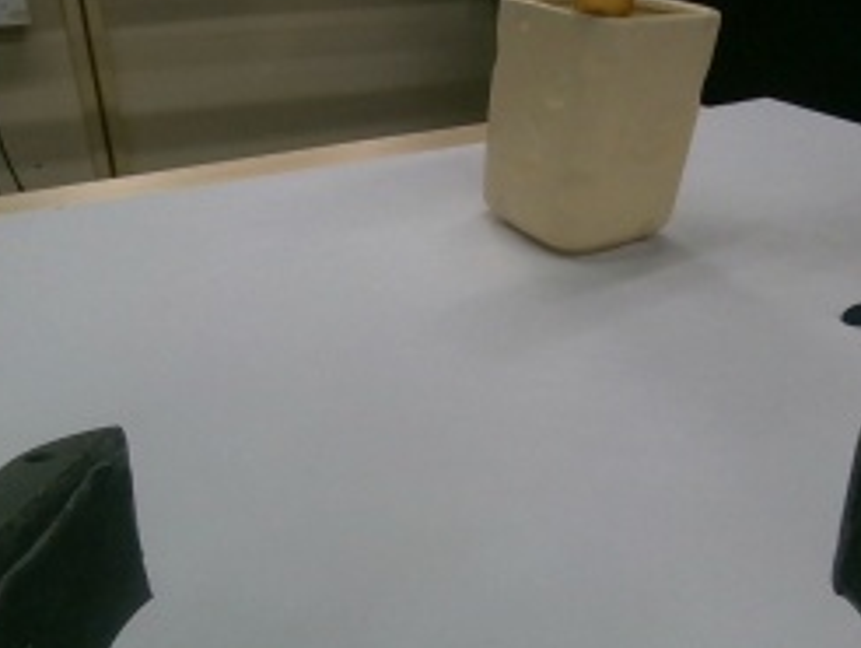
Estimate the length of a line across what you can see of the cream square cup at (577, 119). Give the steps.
Physical size: about 9.5 cm
Opposite edges: (492, 110), (691, 132)
Size in pixels = sqrt((691 - 492)^2 + (132 - 110)^2) = 200 px
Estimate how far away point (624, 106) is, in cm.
33.4
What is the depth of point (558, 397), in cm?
27.8
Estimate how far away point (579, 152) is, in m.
0.34
